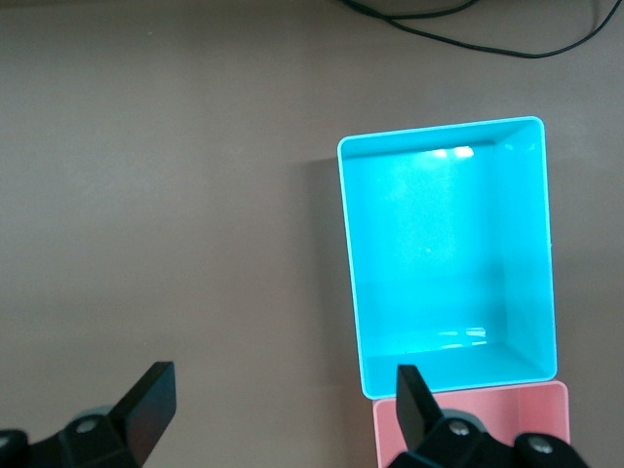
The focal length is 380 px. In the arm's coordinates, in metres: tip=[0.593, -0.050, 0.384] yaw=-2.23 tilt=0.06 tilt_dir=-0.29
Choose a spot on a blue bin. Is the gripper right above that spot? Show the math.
Blue bin: at (445, 204)
Where the gripper would land: (310, 260)
Error right in the image ≈ 0.192 m
Error up in the image ≈ 0.079 m
Image right, in the arm's axes = (cos(yaw), sin(yaw)) = (cos(-2.23), sin(-2.23)) = (-0.612, -0.790)
Image up, in the arm's axes = (-sin(yaw), cos(yaw)) = (0.790, -0.612)
Move = error right * image right + error up * image up = 0.192 * (-0.612, -0.790) + 0.079 * (0.790, -0.612) = (-0.055, -0.200) m
Goal = tip + move = (0.593, -0.050) + (-0.055, -0.200) = (0.538, -0.250) m
Length of the move = sqrt((-0.055)^2 + (-0.200)^2) = 0.207 m
Lined up (within 0.02 m)? 0.207 >= 0.02, so no
